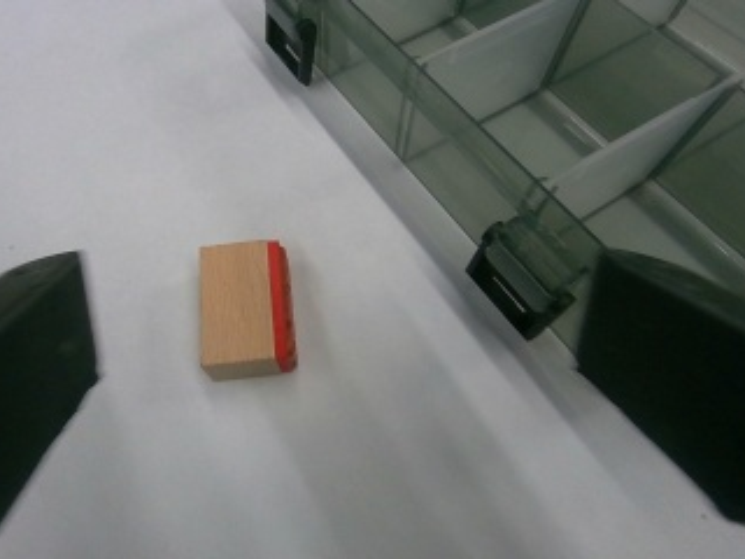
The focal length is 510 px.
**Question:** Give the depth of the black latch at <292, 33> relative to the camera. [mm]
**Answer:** Looks like 171 mm.

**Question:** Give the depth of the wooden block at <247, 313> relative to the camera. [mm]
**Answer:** Looks like 134 mm.

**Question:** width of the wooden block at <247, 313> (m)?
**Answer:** I'd say 0.024 m.

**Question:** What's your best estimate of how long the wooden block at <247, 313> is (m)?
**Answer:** 0.037 m or so.

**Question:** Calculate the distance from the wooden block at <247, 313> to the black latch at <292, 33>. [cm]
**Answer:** Approximately 10.0 cm.

